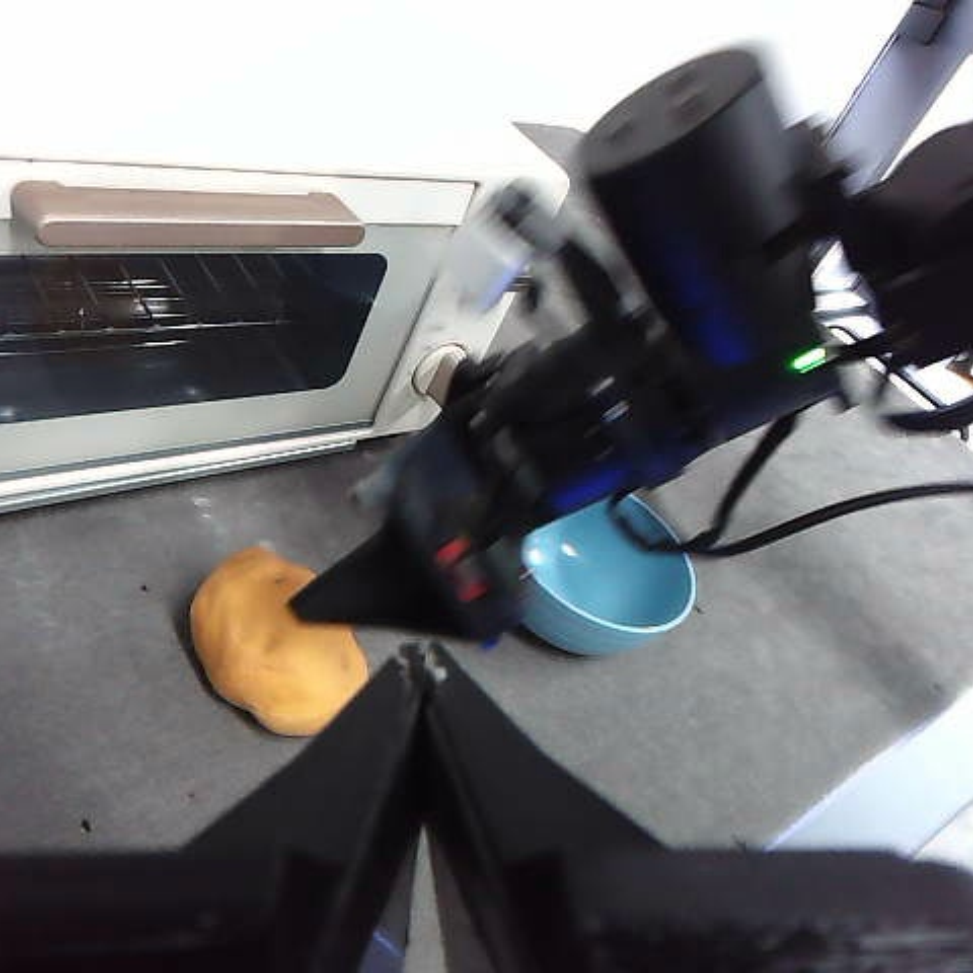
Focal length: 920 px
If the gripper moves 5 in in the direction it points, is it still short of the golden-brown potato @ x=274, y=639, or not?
yes
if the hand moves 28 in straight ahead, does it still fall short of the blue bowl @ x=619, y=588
no
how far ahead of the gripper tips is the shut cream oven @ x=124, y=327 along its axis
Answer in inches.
around 11.5 in
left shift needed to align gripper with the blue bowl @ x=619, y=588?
no
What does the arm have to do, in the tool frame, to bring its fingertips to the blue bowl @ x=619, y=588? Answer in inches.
right: 4.6 in, down: 6.9 in, forward: 15.0 in
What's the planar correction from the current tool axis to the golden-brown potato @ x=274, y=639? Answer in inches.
left: 2.5 in, down: 5.1 in
